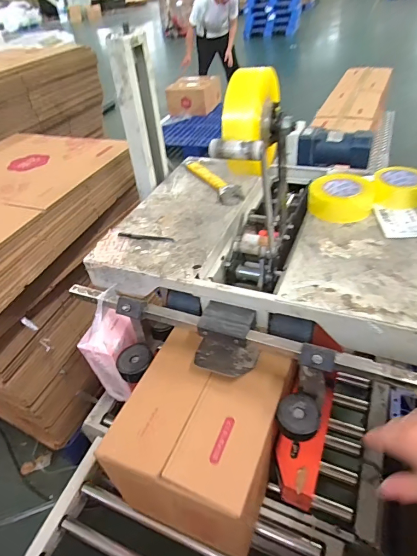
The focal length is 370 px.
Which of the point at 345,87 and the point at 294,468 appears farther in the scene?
the point at 345,87

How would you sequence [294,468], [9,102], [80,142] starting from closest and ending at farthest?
[294,468], [80,142], [9,102]

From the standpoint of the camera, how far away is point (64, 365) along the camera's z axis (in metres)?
1.178

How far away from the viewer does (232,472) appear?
1.883 feet

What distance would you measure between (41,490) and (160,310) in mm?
1001

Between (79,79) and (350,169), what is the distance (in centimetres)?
125.8

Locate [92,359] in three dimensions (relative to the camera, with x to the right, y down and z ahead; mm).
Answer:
(-250, 175, 806)

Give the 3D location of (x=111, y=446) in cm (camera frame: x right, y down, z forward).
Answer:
(-16.1, 28.0, 62.3)

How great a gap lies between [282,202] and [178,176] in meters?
0.415

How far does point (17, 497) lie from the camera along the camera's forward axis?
1.272 metres

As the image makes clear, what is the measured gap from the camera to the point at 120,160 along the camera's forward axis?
43.05 inches

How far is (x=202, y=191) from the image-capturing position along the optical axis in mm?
970

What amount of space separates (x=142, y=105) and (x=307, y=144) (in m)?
0.442

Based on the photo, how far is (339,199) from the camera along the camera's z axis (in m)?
0.794

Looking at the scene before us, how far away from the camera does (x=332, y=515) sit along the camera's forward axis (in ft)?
2.455

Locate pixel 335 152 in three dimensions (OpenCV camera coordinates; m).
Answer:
(0.337, -0.331, 0.993)

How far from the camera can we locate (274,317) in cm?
70.1

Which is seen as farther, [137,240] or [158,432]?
[137,240]

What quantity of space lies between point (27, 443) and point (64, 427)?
32.4 centimetres

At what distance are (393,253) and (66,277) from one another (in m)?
0.830

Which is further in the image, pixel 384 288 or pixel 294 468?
pixel 294 468

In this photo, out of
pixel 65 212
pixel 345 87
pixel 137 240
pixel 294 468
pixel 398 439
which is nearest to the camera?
pixel 398 439

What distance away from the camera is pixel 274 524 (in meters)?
0.756
